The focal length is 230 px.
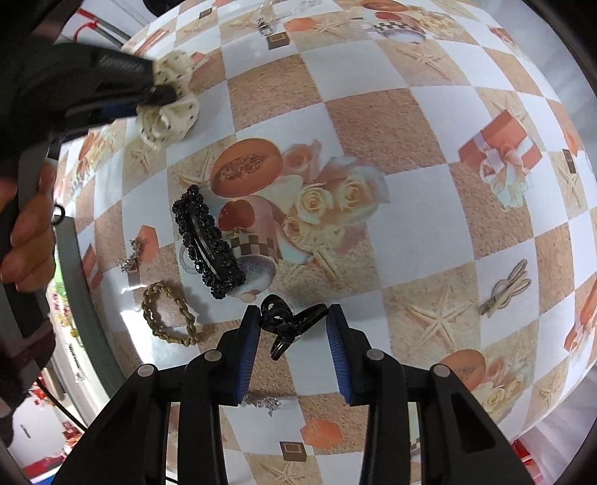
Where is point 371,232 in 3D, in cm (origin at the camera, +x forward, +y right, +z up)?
(12.9, 4.6, 1.3)

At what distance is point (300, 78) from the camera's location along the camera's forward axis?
13.8 cm

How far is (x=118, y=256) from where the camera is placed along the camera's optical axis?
0.587 ft

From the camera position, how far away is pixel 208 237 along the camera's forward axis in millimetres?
143

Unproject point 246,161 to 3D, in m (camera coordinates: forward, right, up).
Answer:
(0.147, -0.032, 0.064)

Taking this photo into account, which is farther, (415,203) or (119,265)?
(119,265)

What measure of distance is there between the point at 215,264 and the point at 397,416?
0.128 m

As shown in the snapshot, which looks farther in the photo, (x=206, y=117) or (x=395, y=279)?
(x=206, y=117)

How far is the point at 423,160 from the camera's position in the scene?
120mm

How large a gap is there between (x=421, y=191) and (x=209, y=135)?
157 mm

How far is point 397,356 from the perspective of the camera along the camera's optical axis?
12.4cm

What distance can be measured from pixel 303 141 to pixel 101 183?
0.239m

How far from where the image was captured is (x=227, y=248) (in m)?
0.141

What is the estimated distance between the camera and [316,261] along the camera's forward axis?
0.136 metres

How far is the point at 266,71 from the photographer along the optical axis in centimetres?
14.4

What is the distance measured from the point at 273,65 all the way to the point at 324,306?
7.46 inches

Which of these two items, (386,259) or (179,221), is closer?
(386,259)

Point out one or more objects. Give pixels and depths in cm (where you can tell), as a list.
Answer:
- black beaded barrette (207, 243): 14.2 cm
- braided tan hair tie (168, 313)
